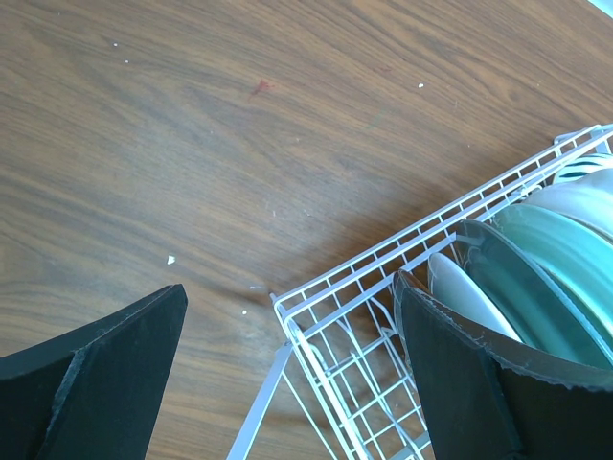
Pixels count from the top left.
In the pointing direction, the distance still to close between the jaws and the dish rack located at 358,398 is 5.5cm.
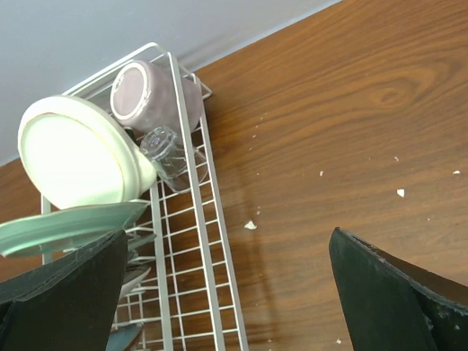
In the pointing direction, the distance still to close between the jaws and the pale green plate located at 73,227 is 12.3cm.
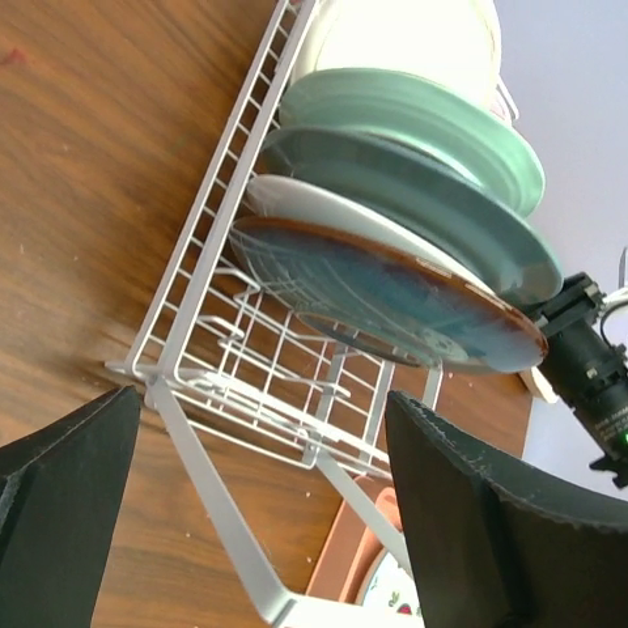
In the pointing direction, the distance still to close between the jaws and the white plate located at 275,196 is 16.9cm.
